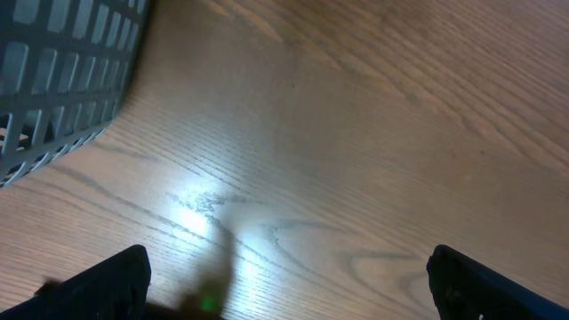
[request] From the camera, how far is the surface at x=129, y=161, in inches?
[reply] Roughly 13.5in.
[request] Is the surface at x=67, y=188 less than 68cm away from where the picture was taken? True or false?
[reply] true
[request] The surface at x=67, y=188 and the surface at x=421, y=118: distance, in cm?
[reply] I get 44.1cm.
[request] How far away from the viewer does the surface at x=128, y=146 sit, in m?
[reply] It's 0.338m away.
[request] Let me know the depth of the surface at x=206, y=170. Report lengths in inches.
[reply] 13.8in, roughly.
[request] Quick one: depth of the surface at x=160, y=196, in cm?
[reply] About 35.5cm.
